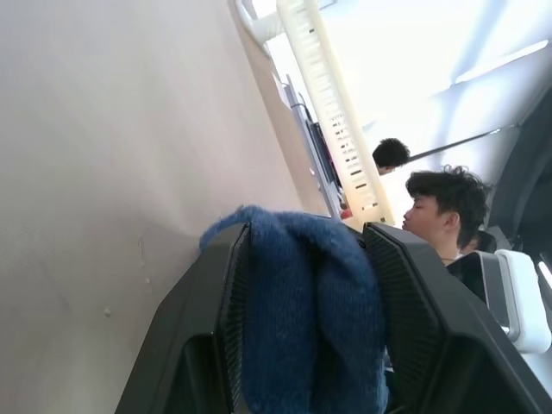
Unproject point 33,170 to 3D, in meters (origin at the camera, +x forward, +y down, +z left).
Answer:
(0.081, -0.009, 0.059)

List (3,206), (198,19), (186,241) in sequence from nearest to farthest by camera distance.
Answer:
(3,206) → (186,241) → (198,19)

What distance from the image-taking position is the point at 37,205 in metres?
0.079

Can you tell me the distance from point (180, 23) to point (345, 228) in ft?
0.637

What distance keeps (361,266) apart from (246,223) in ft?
0.123

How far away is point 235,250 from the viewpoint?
8.5 centimetres

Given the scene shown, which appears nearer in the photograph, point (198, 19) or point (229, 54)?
point (198, 19)

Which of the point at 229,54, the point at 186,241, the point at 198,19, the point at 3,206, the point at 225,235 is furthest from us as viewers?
the point at 229,54

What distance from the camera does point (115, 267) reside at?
0.092 metres

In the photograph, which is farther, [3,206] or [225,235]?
[225,235]

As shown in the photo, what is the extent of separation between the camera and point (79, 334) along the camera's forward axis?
0.253ft

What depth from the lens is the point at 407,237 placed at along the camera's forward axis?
87 millimetres

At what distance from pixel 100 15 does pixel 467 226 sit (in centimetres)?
103.2

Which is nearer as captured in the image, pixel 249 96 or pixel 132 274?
pixel 132 274

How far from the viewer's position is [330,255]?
9.8 centimetres

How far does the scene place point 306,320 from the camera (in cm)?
9.9

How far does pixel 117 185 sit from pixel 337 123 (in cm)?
37.5

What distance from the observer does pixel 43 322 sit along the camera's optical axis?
0.232ft

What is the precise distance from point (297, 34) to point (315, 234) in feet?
1.350

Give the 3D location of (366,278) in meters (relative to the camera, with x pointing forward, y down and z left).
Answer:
(0.089, 0.018, -0.024)

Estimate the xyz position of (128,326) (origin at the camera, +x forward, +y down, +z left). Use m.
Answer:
(0.089, 0.031, 0.039)

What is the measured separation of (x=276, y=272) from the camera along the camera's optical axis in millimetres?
101

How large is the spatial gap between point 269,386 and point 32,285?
68mm
